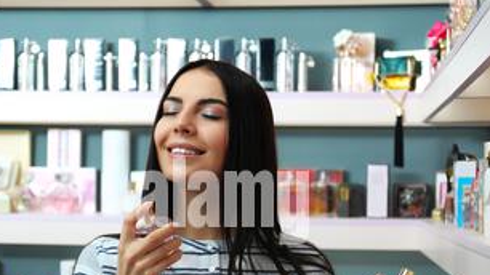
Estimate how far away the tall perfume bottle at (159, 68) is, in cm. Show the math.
Opposite edges: (157, 38), (158, 92)
Real size ≈ 19.3 cm
Size in pixels = √((158 - 157)² + (92 - 38)²) = 54 px
Focal length ≈ 1010 px
Depth = focal length · real size / size in pixels = 1010 · 19.3 / 54 = 361.0 cm
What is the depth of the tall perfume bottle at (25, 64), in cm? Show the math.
Opposite edges: (26, 38), (26, 91)
Real size ≈ 19.5 cm
Size in pixels = 91 - 38 = 53 px
Depth = focal length · real size / size in pixels = 1010 · 19.5 / 53 = 371.6 cm
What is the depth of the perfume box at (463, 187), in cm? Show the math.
Opposite edges: (465, 160), (462, 227)
Real size ≈ 16.3 cm
Size in pixels = √((465 - 462)² + (227 - 160)²) = 67 px
Depth = focal length · real size / size in pixels = 1010 · 16.3 / 67 = 245.7 cm
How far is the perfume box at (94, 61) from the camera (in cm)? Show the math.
Opposite edges: (92, 38), (92, 92)
Real size ≈ 19.5 cm
Size in pixels = 92 - 38 = 54 px
Depth = focal length · real size / size in pixels = 1010 · 19.5 / 54 = 364.7 cm
